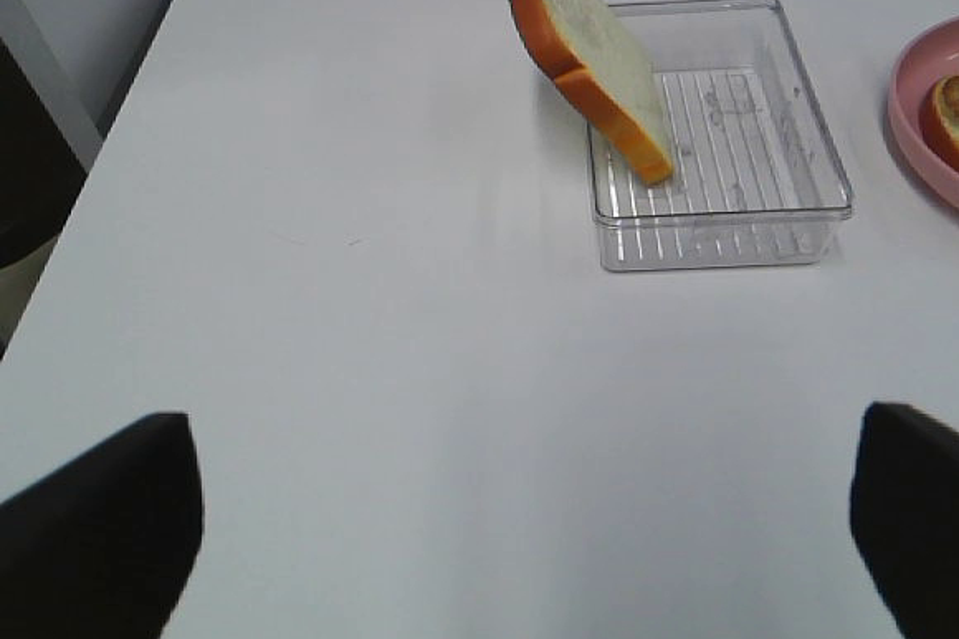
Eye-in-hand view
Is there more horizontal room between the crust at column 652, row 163 and the right edge of the photo than between it and the left edge? No
Suppose you stand behind the camera facing the same way. Which shoulder, left or right, is the crust closer to? Right
